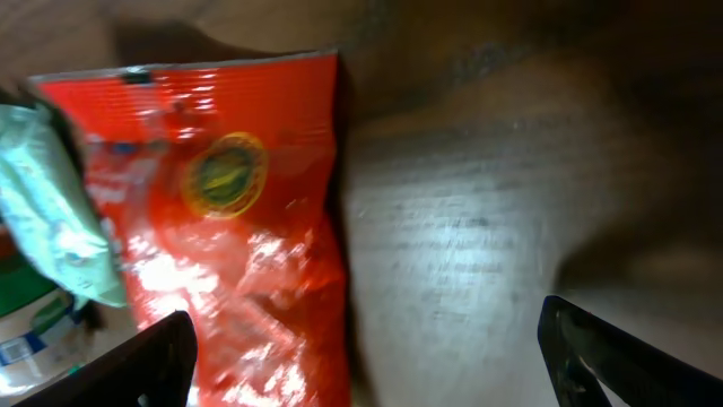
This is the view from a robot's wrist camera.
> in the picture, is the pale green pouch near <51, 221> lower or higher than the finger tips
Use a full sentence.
In the picture, the pale green pouch near <51, 221> appears higher than the finger tips.
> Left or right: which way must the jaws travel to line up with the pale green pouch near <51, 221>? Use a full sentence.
Compared with the jaws, the pale green pouch near <51, 221> is off to the left.
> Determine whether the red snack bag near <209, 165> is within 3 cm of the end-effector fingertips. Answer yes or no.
no
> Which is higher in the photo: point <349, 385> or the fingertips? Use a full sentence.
In the photo, the fingertips appear higher than point <349, 385>.
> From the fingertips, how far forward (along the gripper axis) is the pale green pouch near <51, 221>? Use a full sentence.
The fingertips would draw level with the pale green pouch near <51, 221> after a forward move of 11 cm.
